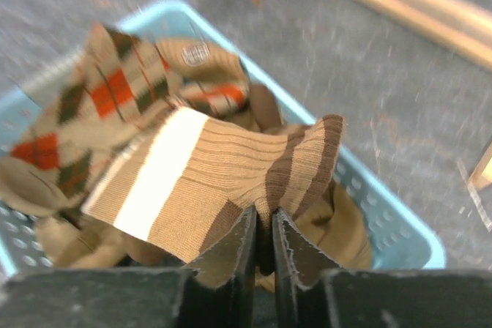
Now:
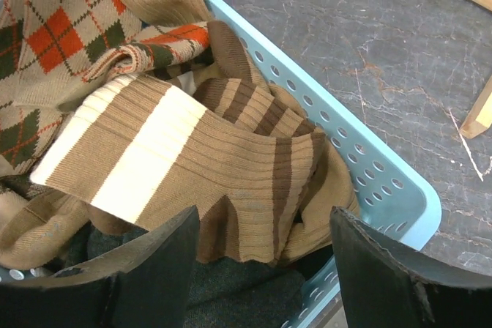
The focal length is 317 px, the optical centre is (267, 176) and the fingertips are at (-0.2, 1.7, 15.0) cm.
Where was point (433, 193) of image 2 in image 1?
[438, 243]
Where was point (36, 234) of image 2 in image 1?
[87, 262]
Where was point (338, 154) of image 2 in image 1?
[352, 200]
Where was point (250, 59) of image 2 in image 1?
[281, 116]
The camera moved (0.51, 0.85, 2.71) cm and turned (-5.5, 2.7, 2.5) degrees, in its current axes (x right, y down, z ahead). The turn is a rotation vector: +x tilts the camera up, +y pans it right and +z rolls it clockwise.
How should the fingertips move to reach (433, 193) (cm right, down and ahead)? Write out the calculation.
Match in image 1: (438, 243)
Lens distortion: small
Corrected for the turn = (438, 243) rotated by (5.5, -2.7, -2.5) degrees = (419, 204)
Parallax in x = 419 - 433 = -14 px
Pixels from centre = 419 - 267 = 152 px
Depth = (focal length · move right - pixels from centre · move ahead) / parallax = (317 · 0.51 - 152 · 2.71) / (-14) = (161.67 - 411.92) / (-14) = -250.25 / (-14) = 17.9 cm
Right of the camera = (x - centre x) · depth / focal length = (433 - 267) · 17.9 / 317 = 9.4 cm
Down from the camera = (y - centre y) · depth / focal length = (193 - 176) · 17.9 / 317 = 1.0 cm
Offset = (right, down, depth) - fingertips = (9.4, 1.0, 17.9) - (-0.2, 1.7, 15.0) = (9.6, -0.7, 2.9) cm
Is that point where the fingertips would close? no
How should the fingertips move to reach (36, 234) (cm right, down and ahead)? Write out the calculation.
Match in image 1: (87, 262)
Lens distortion: small
Corrected for the turn = (87, 262) rotated by (5.5, -2.7, -2.5) degrees = (74, 240)
Parallax in x = 74 - 36 = 38 px
Pixels from centre = 74 - 267 = -193 px
Depth = (focal length · move right - pixels from centre · move ahead) / parallax = (317 · 0.51 - (-193) · 2.71) / 38 = (161.67 - (-523.03)) / 38 = 684.7 / 38 = 18.0 cm
Right of the camera ≈ -13.3 cm
Down from the camera ≈ 3.3 cm
Offset = (right, down, depth) - fingertips = (-13.3, 3.3, 18.0) - (-0.2, 1.7, 15.0) = (-13.1, 1.6, 3.0) cm
Is that point where the fingertips would close? no
